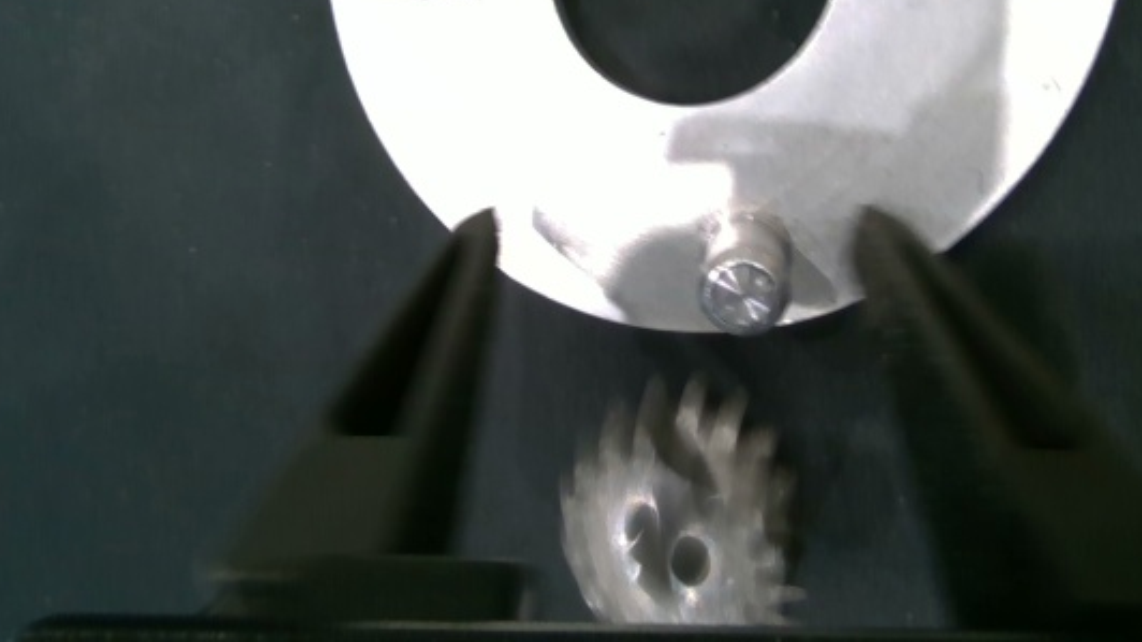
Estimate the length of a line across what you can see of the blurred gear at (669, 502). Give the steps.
True size ≈ 4.8 cm
Edge pixels: (561, 502), (791, 502)
Size in the image = 791 - 561 = 230 px
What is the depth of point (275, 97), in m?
0.14
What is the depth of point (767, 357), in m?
0.14
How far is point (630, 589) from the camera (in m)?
0.13
